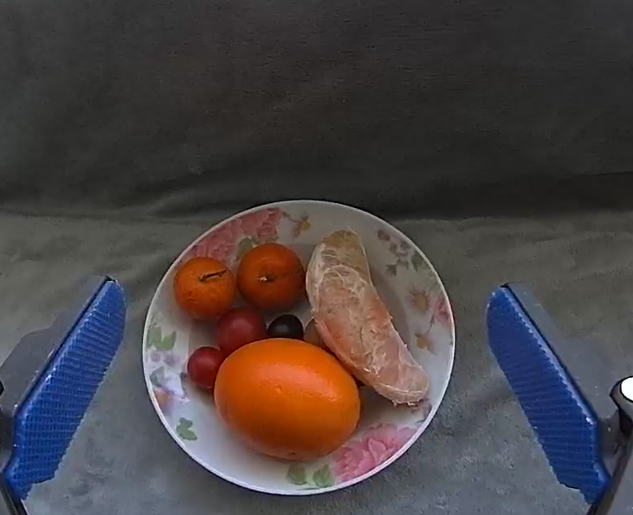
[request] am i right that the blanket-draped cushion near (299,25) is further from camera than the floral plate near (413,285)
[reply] No
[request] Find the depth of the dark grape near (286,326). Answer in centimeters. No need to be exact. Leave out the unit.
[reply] 30
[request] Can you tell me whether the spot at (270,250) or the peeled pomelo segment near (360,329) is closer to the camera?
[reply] peeled pomelo segment near (360,329)
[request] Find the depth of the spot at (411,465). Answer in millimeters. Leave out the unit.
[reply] 272
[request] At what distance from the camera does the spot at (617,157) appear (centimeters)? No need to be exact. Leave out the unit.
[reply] 30
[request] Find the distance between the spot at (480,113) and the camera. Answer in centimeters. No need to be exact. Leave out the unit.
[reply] 28
